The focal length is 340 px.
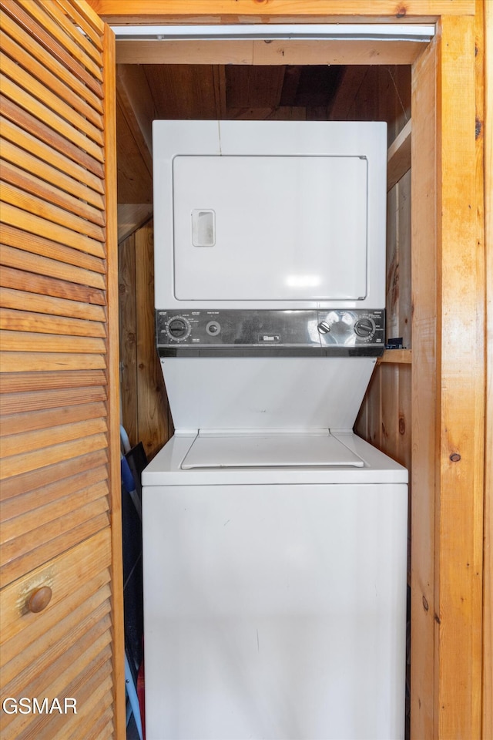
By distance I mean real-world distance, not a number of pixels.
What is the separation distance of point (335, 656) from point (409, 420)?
747 millimetres

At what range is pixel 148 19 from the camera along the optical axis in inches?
33.5

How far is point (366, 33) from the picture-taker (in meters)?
0.89

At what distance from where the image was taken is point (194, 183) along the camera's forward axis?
1182 millimetres

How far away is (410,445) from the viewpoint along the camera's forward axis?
43.5 inches

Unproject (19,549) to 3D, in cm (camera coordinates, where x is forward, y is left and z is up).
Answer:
(65, 44, -35)

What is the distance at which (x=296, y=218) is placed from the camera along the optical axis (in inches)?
46.9

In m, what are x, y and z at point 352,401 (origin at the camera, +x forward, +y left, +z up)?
(1.39, -0.43, -0.13)

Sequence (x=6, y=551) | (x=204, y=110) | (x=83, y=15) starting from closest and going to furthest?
(x=6, y=551), (x=83, y=15), (x=204, y=110)

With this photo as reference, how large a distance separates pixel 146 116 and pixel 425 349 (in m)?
1.41

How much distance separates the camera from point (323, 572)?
0.98 m

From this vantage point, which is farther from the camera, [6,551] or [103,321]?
[103,321]

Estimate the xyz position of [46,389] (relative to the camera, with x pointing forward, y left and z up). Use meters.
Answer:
(0.71, 0.42, -0.04)

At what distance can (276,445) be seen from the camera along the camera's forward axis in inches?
48.5

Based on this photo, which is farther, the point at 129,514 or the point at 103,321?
the point at 129,514

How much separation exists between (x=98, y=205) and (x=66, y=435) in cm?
56

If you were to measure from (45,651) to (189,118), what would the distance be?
2.05 m

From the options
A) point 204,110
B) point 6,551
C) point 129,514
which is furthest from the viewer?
point 204,110

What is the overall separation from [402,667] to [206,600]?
615mm

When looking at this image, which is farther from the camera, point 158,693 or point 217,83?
point 217,83

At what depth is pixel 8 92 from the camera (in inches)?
24.6

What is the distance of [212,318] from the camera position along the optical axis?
1216mm

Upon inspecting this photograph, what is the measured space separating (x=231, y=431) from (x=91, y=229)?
2.98 ft
